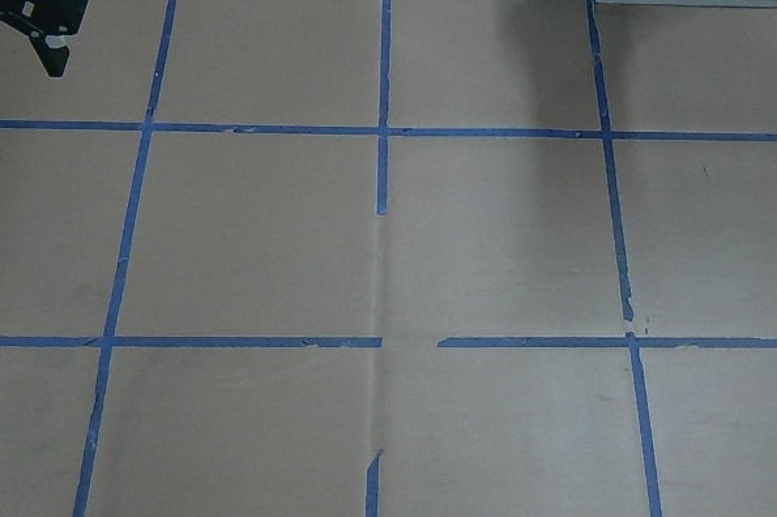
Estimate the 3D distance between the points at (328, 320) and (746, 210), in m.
0.44
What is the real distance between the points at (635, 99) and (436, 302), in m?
0.33
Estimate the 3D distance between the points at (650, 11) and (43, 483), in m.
0.81
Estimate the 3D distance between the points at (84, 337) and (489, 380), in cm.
37.5
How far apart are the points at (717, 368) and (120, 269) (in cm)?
57.8
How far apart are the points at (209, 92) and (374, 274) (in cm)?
28.6
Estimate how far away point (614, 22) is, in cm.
106.0
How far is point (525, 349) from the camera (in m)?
0.86
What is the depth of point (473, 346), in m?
0.85
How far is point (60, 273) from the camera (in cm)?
87.0
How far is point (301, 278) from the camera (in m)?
0.88
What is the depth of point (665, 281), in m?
0.90
